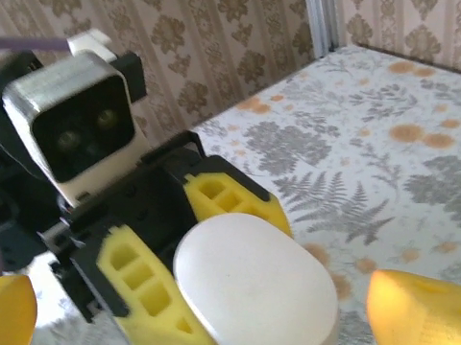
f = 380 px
Operator: Measure the sideways offset of the white charging case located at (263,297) from the jaws.
Robot: 1.9 cm right.
Operator: How much does the wrist need to advance for the fingertips to be even with the white charging case?
Robot: 1.2 cm or so.
Operator: tell me up or down in the wrist image to point at the white charging case
Robot: Go down to aim at the white charging case.
